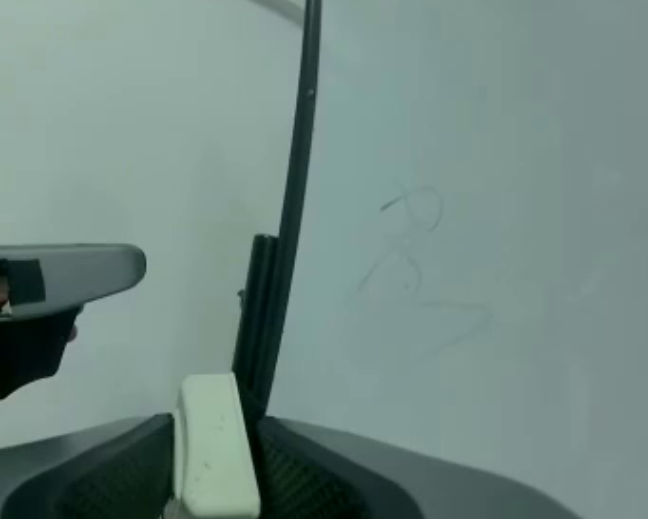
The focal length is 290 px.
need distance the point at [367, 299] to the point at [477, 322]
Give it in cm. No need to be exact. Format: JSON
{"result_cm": 6}
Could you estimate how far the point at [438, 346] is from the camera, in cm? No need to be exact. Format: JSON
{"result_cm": 13}
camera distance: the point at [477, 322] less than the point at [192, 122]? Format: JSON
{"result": true}
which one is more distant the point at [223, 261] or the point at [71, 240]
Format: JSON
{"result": "point at [223, 261]"}
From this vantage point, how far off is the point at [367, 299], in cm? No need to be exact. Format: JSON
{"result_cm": 16}
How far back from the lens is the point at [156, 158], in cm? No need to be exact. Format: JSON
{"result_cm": 66}
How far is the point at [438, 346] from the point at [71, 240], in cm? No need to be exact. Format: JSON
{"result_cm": 75}
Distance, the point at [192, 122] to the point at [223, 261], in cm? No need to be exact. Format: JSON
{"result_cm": 42}
